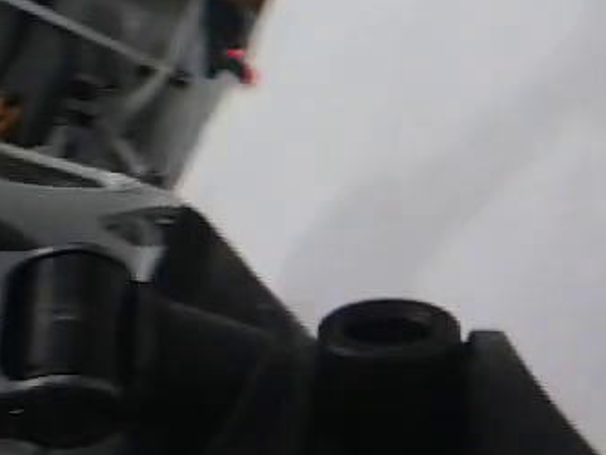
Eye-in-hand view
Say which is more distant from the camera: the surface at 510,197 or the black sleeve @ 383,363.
surface at 510,197
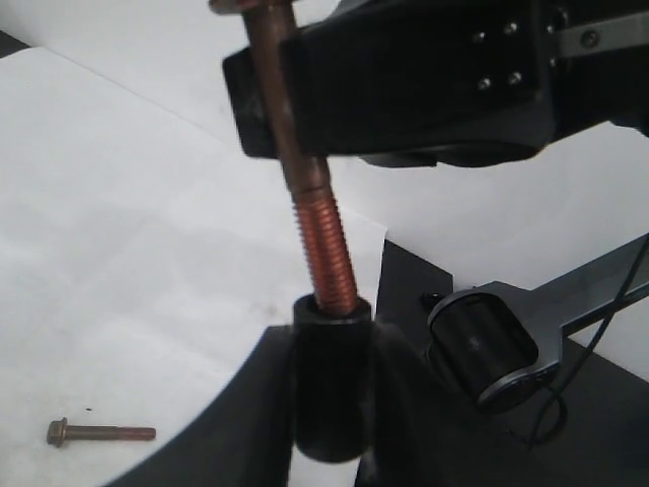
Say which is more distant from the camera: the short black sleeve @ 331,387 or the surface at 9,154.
surface at 9,154
